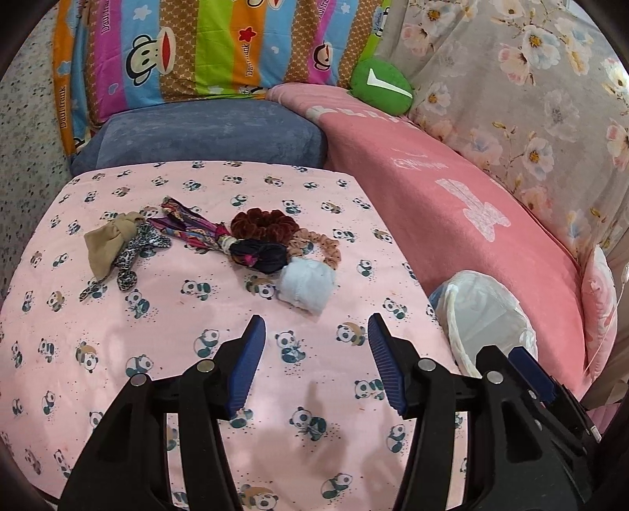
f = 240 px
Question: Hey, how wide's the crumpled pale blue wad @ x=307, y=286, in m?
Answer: About 0.059 m across.

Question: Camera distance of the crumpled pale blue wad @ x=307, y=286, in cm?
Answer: 24.8 cm.

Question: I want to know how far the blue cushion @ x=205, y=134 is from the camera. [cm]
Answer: 54.1 cm from the camera.

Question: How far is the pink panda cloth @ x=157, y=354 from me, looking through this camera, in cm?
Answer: The pink panda cloth @ x=157, y=354 sits about 18.9 cm away.

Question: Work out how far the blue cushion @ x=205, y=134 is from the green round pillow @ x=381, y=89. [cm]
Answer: Looks like 95.3 cm.

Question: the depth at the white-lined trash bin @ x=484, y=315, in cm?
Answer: Somewhere near 42.0 cm.

